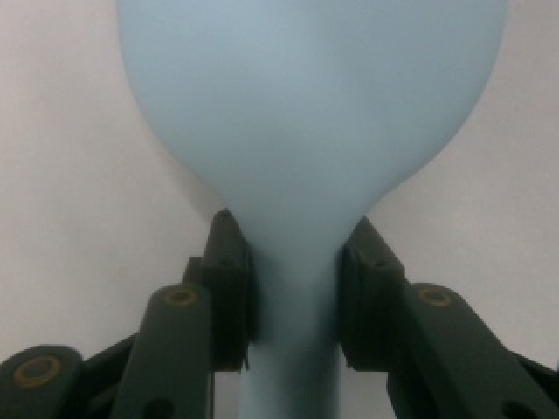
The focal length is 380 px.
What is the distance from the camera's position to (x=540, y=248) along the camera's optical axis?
0.124m

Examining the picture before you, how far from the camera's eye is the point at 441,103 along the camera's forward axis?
0.075 m

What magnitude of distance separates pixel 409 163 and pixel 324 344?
1.69 inches

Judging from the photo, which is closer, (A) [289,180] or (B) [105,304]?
(A) [289,180]

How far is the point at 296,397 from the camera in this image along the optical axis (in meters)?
0.081

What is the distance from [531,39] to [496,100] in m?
0.020

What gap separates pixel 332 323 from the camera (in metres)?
0.085

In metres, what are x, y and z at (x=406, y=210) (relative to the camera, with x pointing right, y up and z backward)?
(0.039, 0.000, -0.121)

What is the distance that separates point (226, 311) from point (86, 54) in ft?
0.304

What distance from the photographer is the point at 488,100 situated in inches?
4.66

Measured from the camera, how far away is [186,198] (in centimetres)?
11.8

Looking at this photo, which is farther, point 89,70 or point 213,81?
point 89,70

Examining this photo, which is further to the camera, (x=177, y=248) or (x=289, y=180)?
(x=177, y=248)

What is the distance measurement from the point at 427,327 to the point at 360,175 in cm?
3.0

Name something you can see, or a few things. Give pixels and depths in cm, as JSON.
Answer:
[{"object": "pale blue hairbrush", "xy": [311, 112], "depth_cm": 7.1}]

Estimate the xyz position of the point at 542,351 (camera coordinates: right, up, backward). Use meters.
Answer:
(0.084, -0.046, -0.127)

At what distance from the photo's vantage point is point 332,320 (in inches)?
3.35

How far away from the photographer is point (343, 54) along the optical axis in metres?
0.068
